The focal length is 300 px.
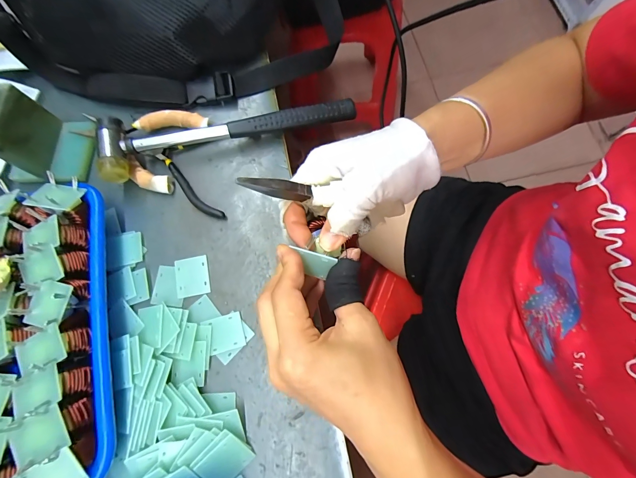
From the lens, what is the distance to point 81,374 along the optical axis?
0.225 m

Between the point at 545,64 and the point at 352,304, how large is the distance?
10.13 inches

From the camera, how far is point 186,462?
0.217 m

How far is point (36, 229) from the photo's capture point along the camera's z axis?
0.247 metres

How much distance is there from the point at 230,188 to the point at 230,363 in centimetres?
16.1

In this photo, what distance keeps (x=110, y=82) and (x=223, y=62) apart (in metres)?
0.122

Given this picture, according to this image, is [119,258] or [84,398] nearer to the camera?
[84,398]

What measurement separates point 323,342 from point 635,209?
20.6 centimetres

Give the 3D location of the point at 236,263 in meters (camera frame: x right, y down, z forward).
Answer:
(-0.076, 0.022, 0.275)

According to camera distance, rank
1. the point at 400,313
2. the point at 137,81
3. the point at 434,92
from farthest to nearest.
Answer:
the point at 434,92, the point at 400,313, the point at 137,81

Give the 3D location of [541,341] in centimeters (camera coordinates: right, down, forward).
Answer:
(17.8, 8.1, 23.7)

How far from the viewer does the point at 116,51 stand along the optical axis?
0.299 meters

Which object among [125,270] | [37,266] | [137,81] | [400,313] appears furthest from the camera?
[400,313]

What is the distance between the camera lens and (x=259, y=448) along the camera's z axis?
23.2 centimetres

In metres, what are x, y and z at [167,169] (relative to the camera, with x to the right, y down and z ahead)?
(-0.151, -0.070, 0.300)

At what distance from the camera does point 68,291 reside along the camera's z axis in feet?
0.758

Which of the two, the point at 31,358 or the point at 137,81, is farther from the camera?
the point at 137,81

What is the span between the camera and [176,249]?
0.915 ft

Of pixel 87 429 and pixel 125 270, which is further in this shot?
pixel 125 270

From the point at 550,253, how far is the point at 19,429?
412 mm

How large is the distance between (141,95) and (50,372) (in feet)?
0.876

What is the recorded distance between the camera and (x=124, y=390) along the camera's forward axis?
0.238m

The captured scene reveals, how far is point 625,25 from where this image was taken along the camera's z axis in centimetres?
20.7
